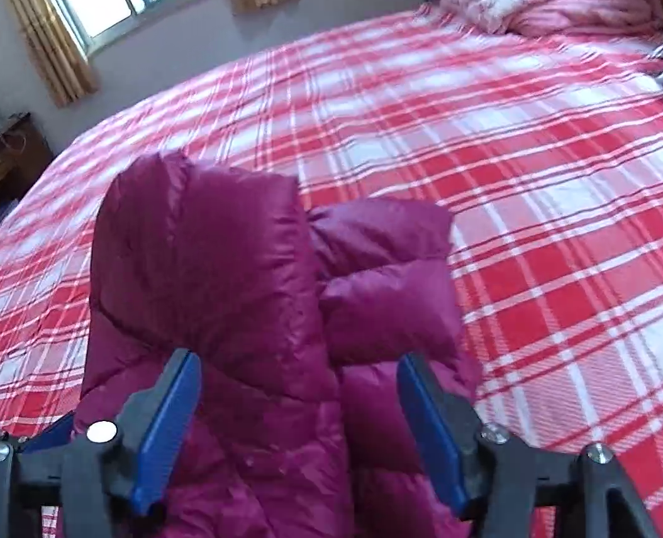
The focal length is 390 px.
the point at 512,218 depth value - 11.5 inches.
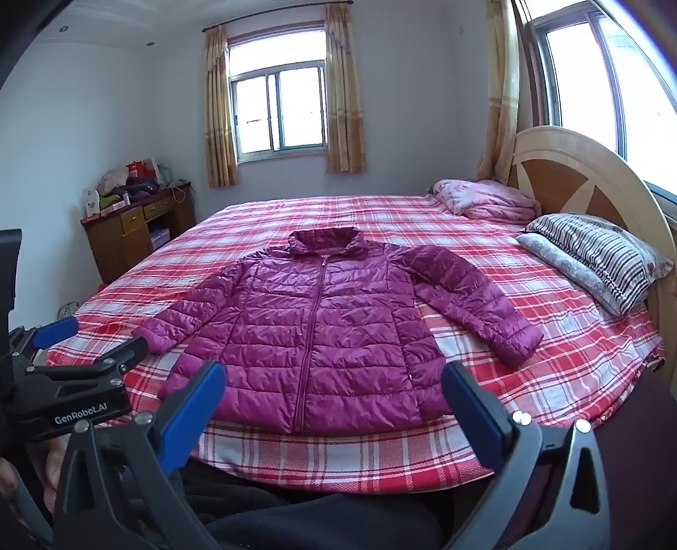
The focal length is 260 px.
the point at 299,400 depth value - 12.3 inches.
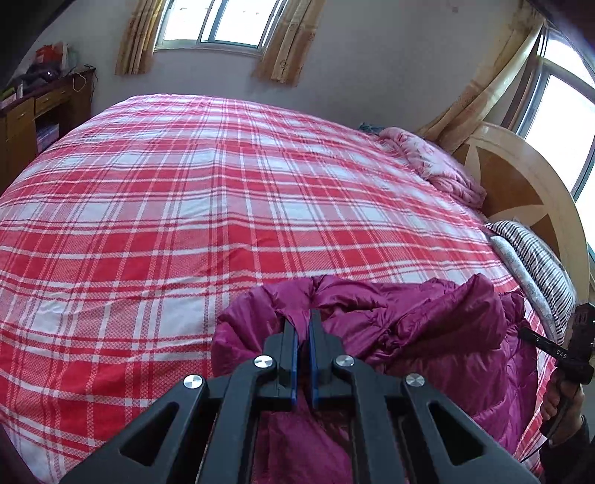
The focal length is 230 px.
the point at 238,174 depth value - 15.4 inches.
